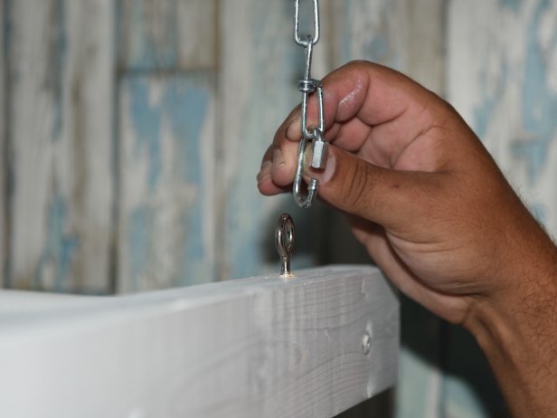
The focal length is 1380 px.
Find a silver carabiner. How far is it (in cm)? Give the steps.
Position in the image: (298, 180)
Edge pixels: (302, 137), (306, 207)
Span in the image = √((306 − 302)² + (207 − 137)²) = 70 px
Actual span ≈ 3.5 cm
Depth = focal length × actual span ÷ span in the image = 1380 × 3.5 ÷ 70 = 69.0 cm
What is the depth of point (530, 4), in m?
0.92
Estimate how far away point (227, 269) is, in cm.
101.6
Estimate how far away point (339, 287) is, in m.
0.69
